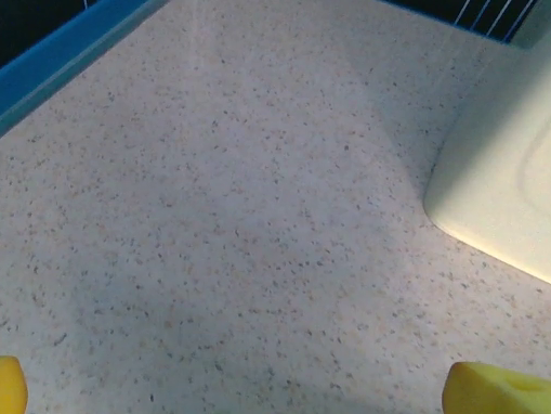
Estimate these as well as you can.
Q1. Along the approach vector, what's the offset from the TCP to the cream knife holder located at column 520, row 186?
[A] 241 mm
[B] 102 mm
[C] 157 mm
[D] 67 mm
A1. C

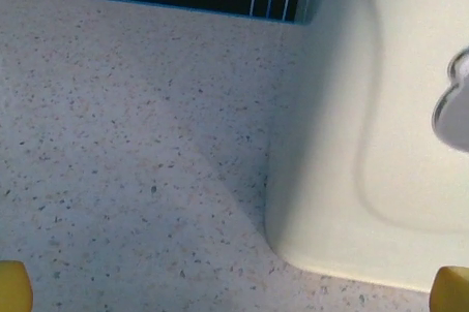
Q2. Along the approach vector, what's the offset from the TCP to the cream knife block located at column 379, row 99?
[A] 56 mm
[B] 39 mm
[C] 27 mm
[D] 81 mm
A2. A

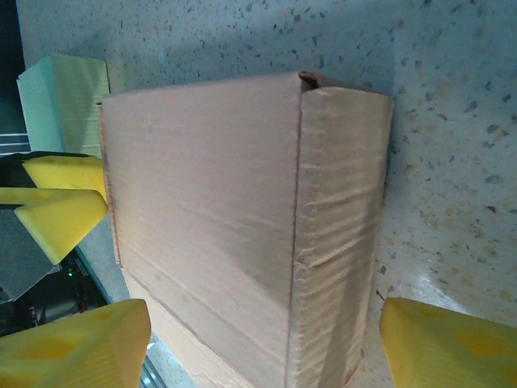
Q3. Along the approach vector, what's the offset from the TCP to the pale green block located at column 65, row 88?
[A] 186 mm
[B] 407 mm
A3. A

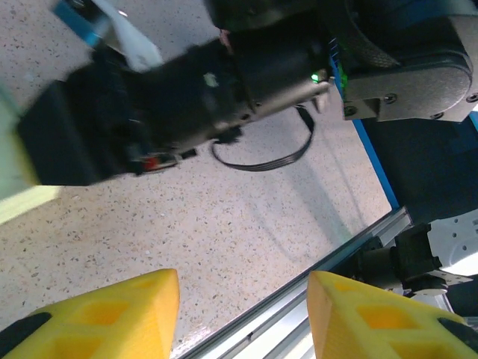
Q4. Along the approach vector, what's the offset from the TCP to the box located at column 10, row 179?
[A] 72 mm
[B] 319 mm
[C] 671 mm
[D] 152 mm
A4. A

